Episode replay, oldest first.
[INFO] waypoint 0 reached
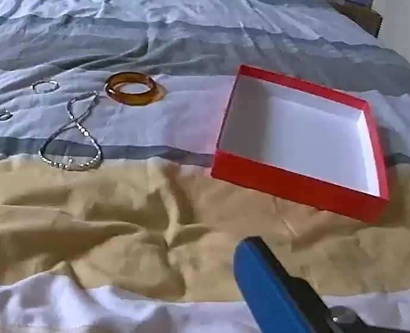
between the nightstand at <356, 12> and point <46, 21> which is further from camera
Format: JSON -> {"result": "nightstand at <356, 12>"}
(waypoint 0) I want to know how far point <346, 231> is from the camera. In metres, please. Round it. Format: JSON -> {"result_m": 0.37}
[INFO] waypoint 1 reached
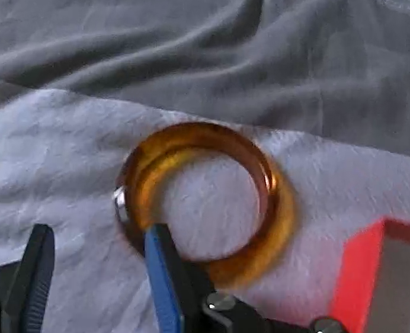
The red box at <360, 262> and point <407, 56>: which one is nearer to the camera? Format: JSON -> {"result": "red box at <360, 262>"}
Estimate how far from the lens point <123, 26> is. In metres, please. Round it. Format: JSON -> {"result_m": 0.21}
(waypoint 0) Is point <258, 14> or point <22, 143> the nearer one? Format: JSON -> {"result": "point <22, 143>"}
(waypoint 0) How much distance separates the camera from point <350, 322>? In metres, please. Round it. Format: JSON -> {"result_m": 0.08}
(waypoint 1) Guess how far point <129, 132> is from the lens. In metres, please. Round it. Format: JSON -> {"result_m": 0.17}
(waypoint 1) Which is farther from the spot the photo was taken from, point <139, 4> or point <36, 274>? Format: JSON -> {"result": "point <139, 4>"}
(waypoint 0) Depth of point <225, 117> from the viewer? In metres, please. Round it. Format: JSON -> {"result_m": 0.47}
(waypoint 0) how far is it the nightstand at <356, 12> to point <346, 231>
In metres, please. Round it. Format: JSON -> {"result_m": 1.75}
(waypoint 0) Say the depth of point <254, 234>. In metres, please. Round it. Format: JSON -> {"result_m": 0.34}
